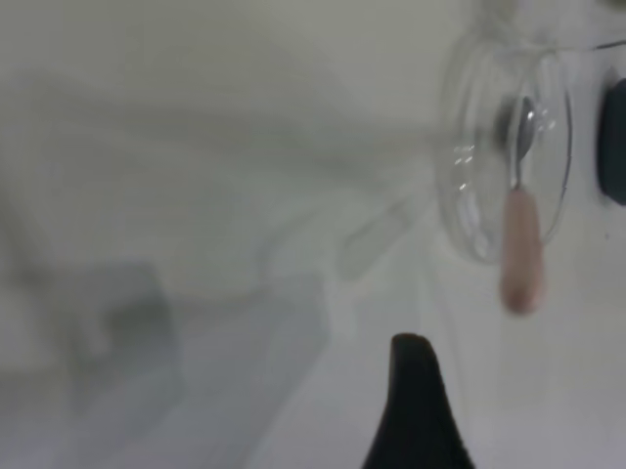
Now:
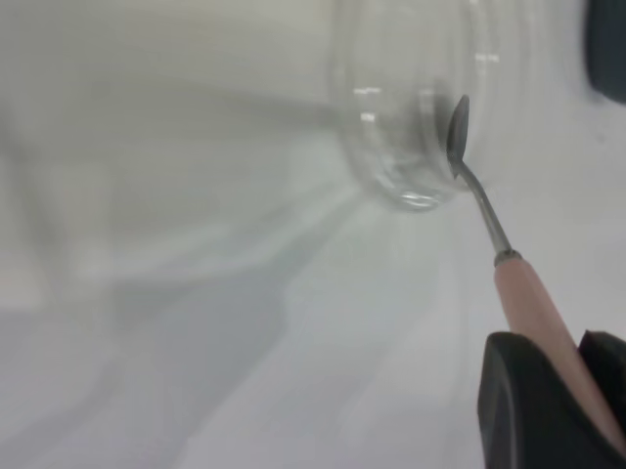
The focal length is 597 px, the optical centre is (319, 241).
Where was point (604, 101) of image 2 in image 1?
[611, 203]
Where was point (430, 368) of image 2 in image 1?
[488, 418]
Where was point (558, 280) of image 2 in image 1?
[578, 360]
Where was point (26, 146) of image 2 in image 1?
[279, 173]
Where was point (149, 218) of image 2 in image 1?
[332, 241]
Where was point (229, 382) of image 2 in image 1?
[362, 390]
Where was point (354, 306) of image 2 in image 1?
[443, 346]
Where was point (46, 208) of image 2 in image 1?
[282, 221]
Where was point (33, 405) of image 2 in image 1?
[254, 373]
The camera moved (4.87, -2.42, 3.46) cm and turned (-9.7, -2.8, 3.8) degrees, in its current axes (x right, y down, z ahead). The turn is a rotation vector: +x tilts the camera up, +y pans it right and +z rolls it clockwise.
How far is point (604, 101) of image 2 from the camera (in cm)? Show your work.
Match in image 1: (611, 203)
Lens distortion: small
With the camera's turn undone = (611, 203) rotated by (9.7, 2.8, -3.8) degrees = (650, 75)
Parallax in x = 650 - 604 = 46 px
Pixels from centre = 650 - 319 = 331 px
Depth = (focal length · move right - pixels from centre · move ahead) / parallax = (597 · 4.87 - 331 · 3.46) / 46 = (2907.39 - 1145.26) / 46 = 1762.13 / 46 = 38.3 cm
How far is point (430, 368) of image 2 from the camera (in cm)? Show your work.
Match in image 1: (488, 418)
Lens distortion: small
With the camera's turn undone = (488, 418) rotated by (9.7, 2.8, -3.8) degrees = (522, 302)
Parallax in x = 522 - 430 = 92 px
Pixels from centre = 522 - 319 = 203 px
Depth = (focal length · move right - pixels from centre · move ahead) / parallax = (597 · 4.87 - 203 · 3.46) / 92 = (2907.39 - 702.38) / 92 = 2205.01 / 92 = 24.0 cm
